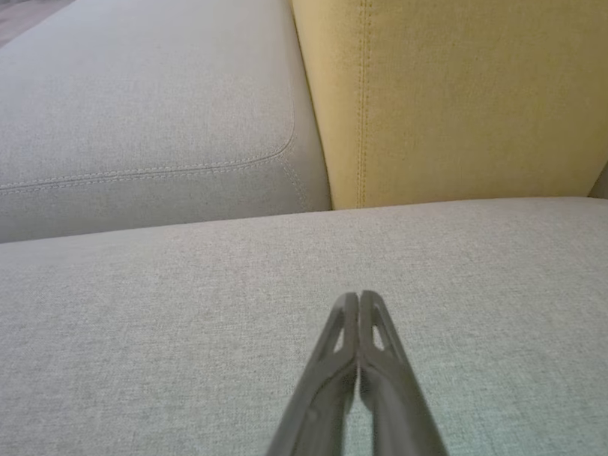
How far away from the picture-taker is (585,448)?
0.127 meters

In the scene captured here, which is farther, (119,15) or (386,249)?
(119,15)

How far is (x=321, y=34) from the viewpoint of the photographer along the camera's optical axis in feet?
1.247

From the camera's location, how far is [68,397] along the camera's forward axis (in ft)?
0.549

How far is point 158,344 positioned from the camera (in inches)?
7.36

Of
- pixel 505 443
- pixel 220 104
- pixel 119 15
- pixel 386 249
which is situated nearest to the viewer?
pixel 505 443

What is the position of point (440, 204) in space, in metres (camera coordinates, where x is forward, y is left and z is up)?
(0.307, -0.116, 0.021)

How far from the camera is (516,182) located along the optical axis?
0.369 meters

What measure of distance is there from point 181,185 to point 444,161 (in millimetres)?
270

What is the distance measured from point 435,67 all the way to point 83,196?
360 mm

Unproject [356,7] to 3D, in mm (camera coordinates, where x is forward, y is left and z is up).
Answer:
(295, -40, 166)

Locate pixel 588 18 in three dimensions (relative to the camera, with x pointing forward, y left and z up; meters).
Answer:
(0.272, -0.219, 0.164)

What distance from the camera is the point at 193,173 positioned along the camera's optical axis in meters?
0.414

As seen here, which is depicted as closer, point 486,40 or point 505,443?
point 505,443

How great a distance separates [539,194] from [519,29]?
0.179 metres

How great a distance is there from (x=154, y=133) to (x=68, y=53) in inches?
11.72

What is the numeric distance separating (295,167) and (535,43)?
26.0cm

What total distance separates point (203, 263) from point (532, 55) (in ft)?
0.978

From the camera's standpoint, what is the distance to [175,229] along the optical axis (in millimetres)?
294

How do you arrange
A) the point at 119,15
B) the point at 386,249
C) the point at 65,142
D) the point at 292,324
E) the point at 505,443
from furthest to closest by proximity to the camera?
the point at 119,15, the point at 65,142, the point at 386,249, the point at 292,324, the point at 505,443

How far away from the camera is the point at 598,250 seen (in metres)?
0.229

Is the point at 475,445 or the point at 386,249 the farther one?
the point at 386,249

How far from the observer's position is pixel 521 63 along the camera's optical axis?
293 millimetres
